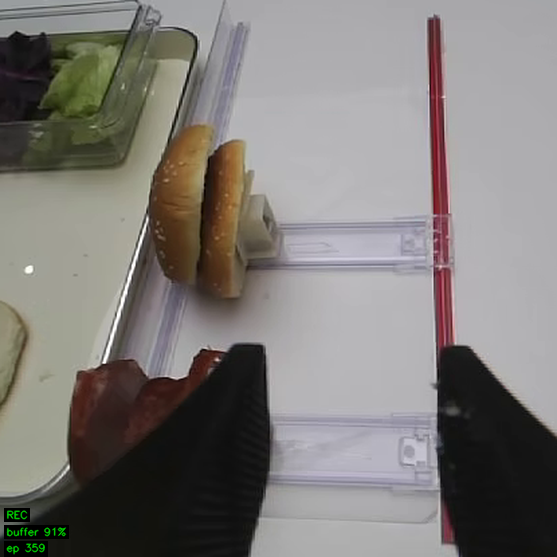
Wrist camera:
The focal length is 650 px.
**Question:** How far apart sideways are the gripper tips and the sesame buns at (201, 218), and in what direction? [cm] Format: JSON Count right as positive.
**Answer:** {"right_cm": -8}

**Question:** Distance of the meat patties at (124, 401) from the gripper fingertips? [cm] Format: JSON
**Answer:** {"estimate_cm": 22}

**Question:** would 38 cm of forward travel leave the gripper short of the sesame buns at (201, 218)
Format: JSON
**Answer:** {"estimate": false}

